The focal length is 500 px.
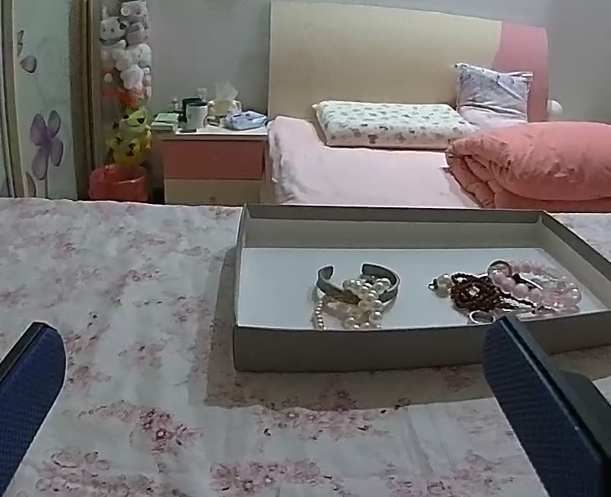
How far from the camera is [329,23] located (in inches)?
85.39

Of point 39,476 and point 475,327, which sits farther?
point 475,327

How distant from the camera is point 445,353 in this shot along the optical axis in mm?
318

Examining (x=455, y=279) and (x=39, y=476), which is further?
(x=455, y=279)

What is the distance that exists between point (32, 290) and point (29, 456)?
184mm

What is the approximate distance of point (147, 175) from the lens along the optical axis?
212.4cm

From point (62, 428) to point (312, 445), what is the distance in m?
0.137

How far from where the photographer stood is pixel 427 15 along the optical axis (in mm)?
2197

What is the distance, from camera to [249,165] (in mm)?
2102

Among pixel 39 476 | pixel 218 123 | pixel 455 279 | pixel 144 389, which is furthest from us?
pixel 218 123

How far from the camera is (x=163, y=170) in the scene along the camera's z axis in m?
2.201

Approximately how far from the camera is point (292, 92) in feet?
7.439

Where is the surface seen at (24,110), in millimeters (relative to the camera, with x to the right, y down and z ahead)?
(-982, -459, 1519)

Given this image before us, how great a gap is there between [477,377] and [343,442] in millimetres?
108

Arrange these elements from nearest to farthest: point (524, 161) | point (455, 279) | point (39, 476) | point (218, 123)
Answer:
point (39, 476), point (455, 279), point (524, 161), point (218, 123)

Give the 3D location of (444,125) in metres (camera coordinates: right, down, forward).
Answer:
(0.591, -0.504, 2.016)

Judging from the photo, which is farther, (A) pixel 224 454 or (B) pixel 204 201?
(B) pixel 204 201

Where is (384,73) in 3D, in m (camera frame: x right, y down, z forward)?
(0.385, -0.824, 2.275)

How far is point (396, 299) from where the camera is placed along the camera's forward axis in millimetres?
399

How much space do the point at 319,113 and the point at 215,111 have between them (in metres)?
0.469

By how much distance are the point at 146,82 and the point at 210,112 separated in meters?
0.325

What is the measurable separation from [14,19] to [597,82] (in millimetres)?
2934

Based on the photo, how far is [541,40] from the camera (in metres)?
2.294
